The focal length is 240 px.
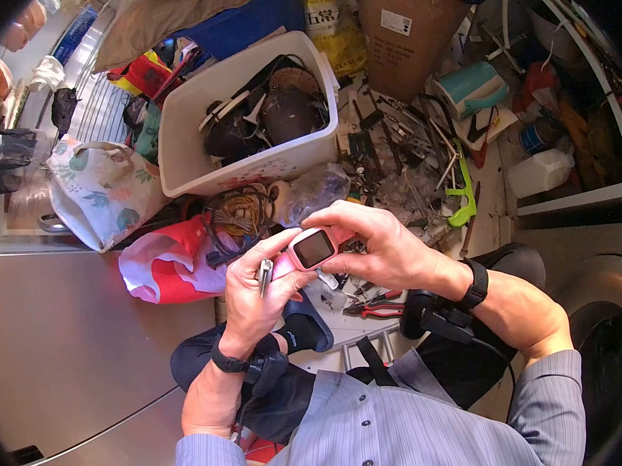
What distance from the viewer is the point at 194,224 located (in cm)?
59.1

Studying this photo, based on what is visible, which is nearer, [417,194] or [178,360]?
[178,360]

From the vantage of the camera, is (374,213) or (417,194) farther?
(417,194)

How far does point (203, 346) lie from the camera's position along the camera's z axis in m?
0.340

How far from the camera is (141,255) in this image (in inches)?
19.40

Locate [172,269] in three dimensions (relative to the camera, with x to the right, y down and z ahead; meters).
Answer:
(-0.342, 0.087, 0.515)

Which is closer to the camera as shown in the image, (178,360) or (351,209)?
(351,209)

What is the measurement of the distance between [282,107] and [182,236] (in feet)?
1.527

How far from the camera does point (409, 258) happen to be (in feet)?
0.735

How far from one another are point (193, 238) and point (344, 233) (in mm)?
400

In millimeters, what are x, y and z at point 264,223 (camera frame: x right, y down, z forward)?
(-135, -27, 683)

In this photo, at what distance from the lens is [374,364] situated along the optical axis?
1.378 ft

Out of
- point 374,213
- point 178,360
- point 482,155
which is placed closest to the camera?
point 374,213

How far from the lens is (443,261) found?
9.20 inches

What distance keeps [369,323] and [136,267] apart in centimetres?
71.8

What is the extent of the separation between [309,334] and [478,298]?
1.910ft

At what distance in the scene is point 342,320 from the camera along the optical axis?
76.6 cm

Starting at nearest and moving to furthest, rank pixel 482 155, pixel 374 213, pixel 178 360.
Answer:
pixel 374 213 < pixel 178 360 < pixel 482 155

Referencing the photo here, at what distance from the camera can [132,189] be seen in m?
0.527

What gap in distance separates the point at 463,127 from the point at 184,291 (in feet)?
3.182

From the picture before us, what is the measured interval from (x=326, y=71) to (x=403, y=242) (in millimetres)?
467

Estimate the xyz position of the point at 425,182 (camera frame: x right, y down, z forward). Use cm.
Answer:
(33.1, -14.8, 62.5)

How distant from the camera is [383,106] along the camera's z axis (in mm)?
737
